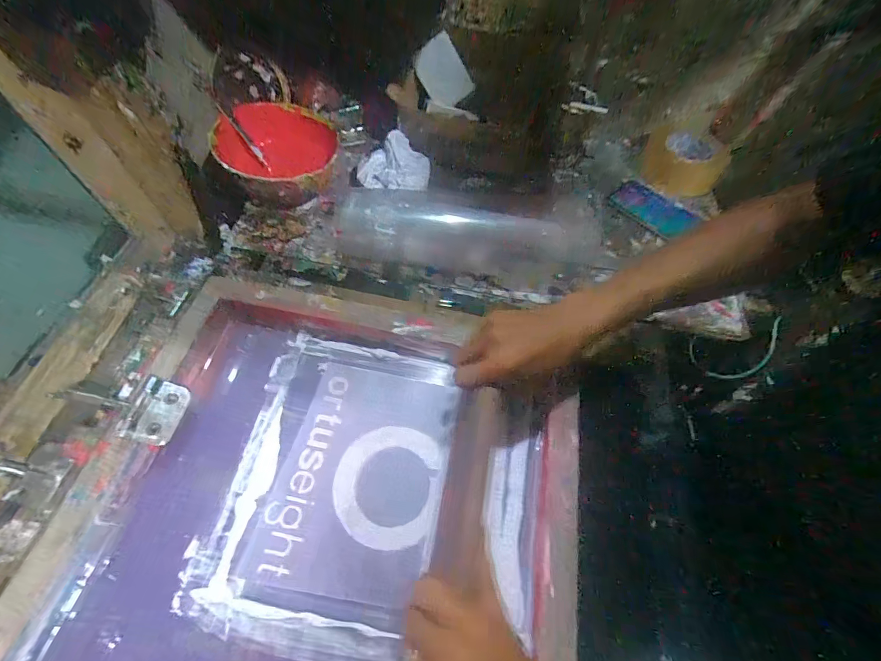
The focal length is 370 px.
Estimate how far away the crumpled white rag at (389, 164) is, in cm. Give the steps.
Endpoints: (356, 167), (431, 167)
Actual span ≈ 11.6 cm
Span in the image = 431 − 356 = 75 px
Distance = focal length × actual span ÷ span in the image = 370 × 11.6 ÷ 75 = 57.2 cm
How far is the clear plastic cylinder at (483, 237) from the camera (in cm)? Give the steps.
Endpoints: (335, 217), (600, 253)
Actual span ≈ 36.8 cm
Span in the image = √((600 − 335)² + (253 − 217)²) = 267 px
Distance = focal length × actual span ÷ span in the image = 370 × 36.8 ÷ 267 = 51.0 cm
